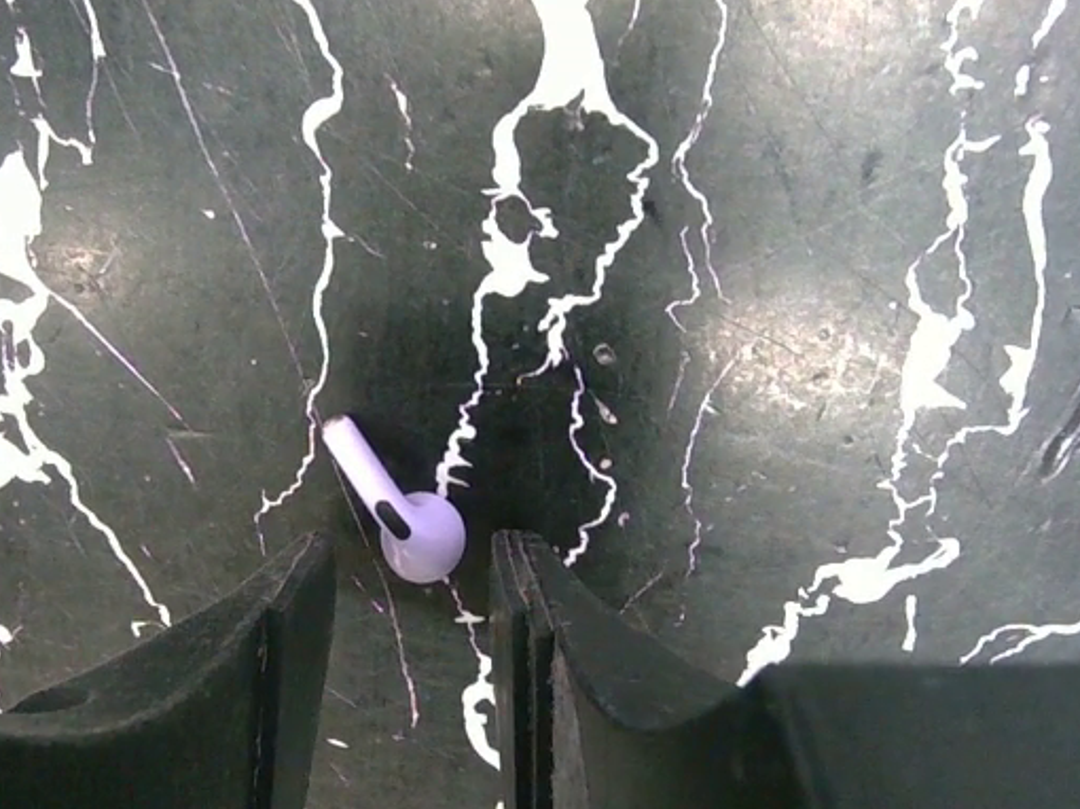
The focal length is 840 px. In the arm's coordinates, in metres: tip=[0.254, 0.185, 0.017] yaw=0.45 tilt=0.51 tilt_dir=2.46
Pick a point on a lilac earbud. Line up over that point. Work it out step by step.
Lilac earbud: pixel (420, 524)
Where the gripper would land: (411, 546)
Error right in the picture ≈ 0.003 m
Error up in the picture ≈ 0.008 m
Picture right, in the arm's axes = (cos(yaw), sin(yaw)) = (cos(0.45), sin(0.45)) = (0.900, 0.435)
Picture up, in the arm's axes = (-sin(yaw), cos(yaw)) = (-0.435, 0.900)
Move = error right * picture right + error up * picture up = 0.003 * (0.900, 0.435) + 0.008 * (-0.435, 0.900) = (-0.001, 0.009) m
Goal = tip + move = (0.254, 0.185) + (-0.001, 0.009) = (0.253, 0.194) m
Distance to move = sqrt((-0.001)^2 + 0.009^2) = 0.009 m
Lined up before the move (within 0.02 m)? 0.009 < 0.02, so yes
